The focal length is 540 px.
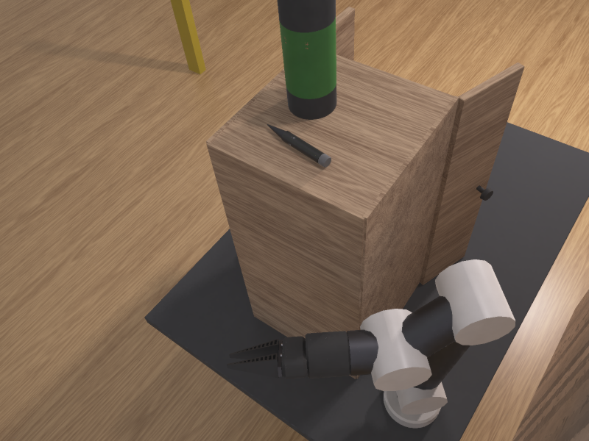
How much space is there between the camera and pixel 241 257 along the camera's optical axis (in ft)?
3.411

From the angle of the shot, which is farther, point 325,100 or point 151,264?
point 151,264

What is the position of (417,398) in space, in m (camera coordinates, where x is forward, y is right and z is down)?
(0.966, 0.218, 0.315)

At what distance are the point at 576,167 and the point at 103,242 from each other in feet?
5.843

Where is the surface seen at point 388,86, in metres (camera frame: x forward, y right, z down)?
(0.860, 0.148, -0.212)

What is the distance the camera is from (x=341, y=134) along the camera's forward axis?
80.2cm

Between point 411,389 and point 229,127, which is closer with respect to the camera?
point 229,127

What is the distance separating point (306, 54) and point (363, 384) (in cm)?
70.3

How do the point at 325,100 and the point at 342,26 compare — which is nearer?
the point at 325,100

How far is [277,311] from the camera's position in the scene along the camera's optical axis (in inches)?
44.41

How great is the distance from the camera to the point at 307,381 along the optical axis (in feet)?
3.745

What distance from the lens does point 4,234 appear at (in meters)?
2.354

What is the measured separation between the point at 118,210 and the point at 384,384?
1850 mm

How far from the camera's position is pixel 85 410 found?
1853 millimetres

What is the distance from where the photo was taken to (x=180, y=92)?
285.9cm

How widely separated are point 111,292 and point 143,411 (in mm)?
510

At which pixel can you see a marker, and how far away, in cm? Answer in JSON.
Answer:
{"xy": [302, 146], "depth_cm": 77.0}

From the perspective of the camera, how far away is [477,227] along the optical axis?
1.350 meters
